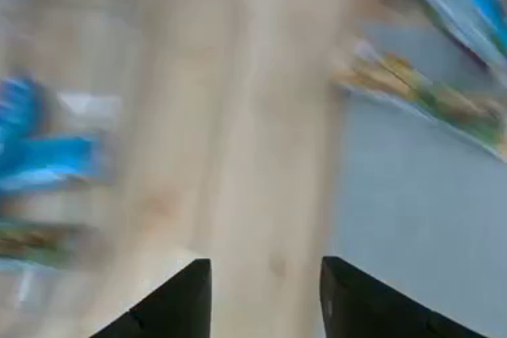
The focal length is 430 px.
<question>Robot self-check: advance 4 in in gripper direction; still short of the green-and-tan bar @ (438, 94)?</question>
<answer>Yes</answer>
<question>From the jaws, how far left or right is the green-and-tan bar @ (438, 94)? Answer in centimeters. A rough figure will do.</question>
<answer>Right: 14 cm</answer>
